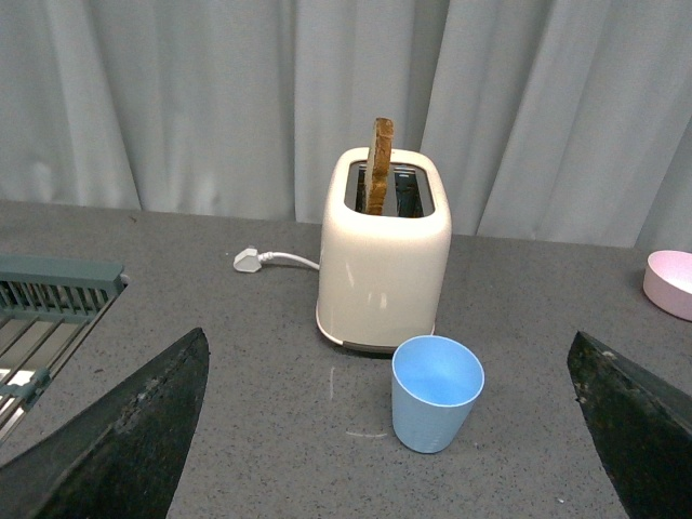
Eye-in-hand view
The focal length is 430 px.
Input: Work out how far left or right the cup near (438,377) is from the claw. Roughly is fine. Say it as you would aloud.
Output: Right by eight centimetres
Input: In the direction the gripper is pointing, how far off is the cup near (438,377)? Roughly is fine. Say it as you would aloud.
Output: Twenty-two centimetres
